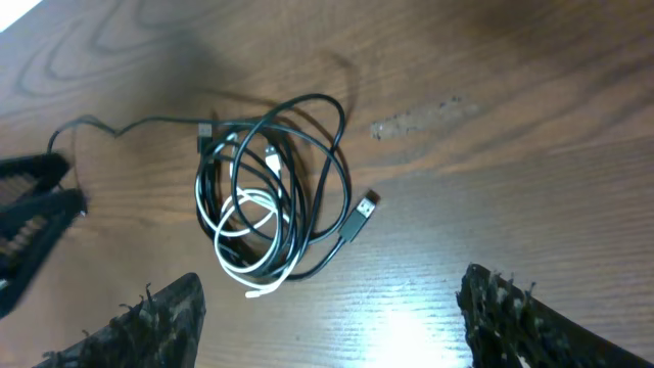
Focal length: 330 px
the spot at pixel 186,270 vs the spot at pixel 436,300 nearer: the spot at pixel 436,300
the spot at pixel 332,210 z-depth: 11.5 in
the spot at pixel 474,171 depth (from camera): 9.5 in
